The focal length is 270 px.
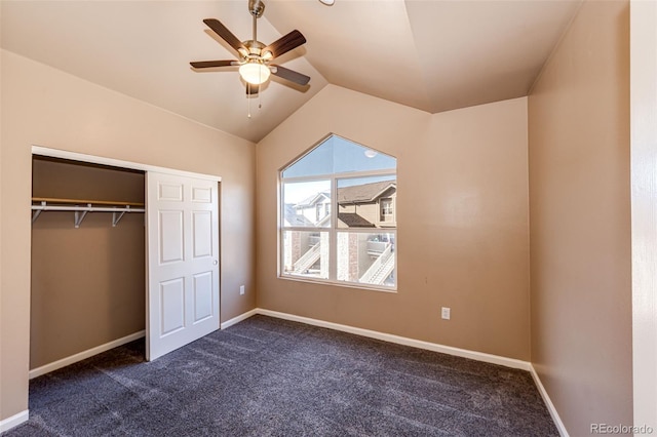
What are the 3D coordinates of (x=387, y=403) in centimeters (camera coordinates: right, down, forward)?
(47, 149, 220)

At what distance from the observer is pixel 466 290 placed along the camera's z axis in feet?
9.46

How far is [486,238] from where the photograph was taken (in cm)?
280

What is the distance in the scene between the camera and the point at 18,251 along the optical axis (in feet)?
6.55

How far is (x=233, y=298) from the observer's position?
3867 millimetres

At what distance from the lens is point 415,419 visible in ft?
6.66

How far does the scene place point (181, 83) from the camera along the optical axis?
110 inches

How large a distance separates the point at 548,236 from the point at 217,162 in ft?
11.9

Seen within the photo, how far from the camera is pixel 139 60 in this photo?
2428mm

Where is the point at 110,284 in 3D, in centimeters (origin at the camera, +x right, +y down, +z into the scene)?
(-250, 76, 314)

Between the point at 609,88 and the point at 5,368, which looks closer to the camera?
the point at 609,88

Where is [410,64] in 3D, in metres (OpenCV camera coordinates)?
(0.66, -1.25, 2.22)

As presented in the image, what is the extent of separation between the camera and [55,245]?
2.71 meters

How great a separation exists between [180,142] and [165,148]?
20cm

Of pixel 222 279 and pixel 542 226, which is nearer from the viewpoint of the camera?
pixel 542 226

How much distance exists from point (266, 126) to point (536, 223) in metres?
3.43

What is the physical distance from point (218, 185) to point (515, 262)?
3.57m

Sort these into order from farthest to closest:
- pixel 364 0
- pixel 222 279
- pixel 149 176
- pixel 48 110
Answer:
pixel 222 279, pixel 149 176, pixel 48 110, pixel 364 0

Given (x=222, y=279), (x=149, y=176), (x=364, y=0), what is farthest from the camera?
(x=222, y=279)

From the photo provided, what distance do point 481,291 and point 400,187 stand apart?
1.40 metres

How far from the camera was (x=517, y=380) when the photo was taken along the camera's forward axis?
97.8 inches

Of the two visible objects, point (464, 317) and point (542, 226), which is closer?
point (542, 226)

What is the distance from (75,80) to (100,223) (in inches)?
57.5
